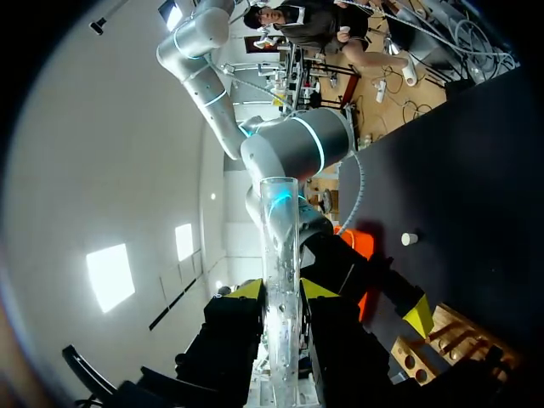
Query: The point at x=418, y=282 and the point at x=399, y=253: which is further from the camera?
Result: That would be the point at x=399, y=253.
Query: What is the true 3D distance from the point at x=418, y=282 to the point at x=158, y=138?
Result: About 291 cm apart.
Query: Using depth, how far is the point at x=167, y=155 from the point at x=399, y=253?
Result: Approximately 298 cm.
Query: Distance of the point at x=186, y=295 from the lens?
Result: The camera is 275 cm from the point at x=186, y=295.
